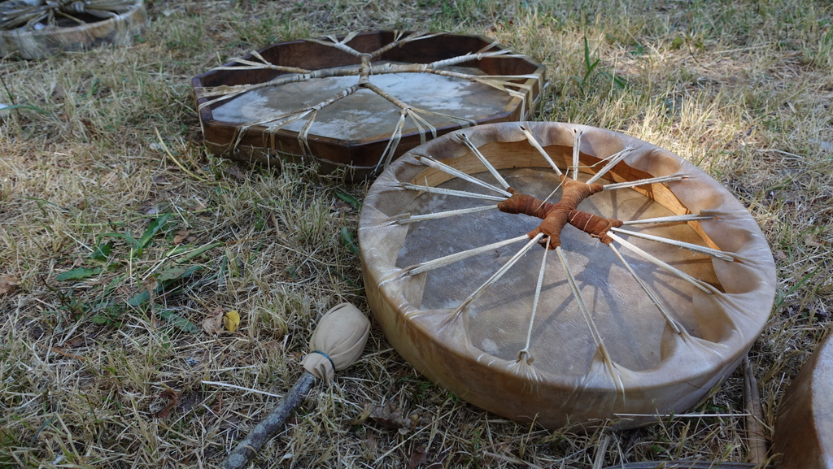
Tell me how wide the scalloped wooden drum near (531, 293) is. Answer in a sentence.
It measures about 400mm.
